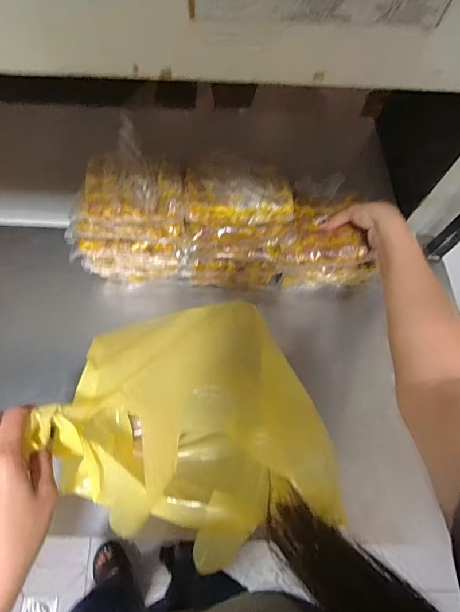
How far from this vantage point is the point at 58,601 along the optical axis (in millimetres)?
1041

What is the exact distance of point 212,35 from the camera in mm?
428

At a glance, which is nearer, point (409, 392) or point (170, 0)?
point (409, 392)

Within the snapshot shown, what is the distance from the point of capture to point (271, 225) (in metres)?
0.542

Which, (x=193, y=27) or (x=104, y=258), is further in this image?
(x=104, y=258)

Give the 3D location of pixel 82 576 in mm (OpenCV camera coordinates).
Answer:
(-425, 765, 1057)

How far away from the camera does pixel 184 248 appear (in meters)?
0.562

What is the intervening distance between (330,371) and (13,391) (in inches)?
22.18

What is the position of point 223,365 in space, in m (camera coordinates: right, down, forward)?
(-0.011, 0.071, 0.468)

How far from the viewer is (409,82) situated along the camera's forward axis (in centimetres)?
49.9

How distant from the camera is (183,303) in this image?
26.91 inches

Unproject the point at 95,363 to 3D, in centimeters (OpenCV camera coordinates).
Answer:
(-14.5, 6.0, 39.3)

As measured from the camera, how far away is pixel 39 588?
105.4cm

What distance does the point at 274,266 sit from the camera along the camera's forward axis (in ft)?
1.934

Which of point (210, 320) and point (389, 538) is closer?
point (210, 320)

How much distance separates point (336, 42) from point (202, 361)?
40.6 centimetres

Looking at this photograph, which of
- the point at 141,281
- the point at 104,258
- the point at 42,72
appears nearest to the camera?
the point at 42,72

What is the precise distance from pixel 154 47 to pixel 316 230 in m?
0.328

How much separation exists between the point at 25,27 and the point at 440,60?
0.552m

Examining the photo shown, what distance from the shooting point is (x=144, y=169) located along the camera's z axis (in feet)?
1.718

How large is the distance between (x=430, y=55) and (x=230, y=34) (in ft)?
0.791

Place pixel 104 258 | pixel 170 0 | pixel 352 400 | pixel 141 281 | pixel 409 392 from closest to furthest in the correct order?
pixel 409 392 < pixel 170 0 < pixel 104 258 < pixel 141 281 < pixel 352 400

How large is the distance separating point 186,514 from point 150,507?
1.36 inches
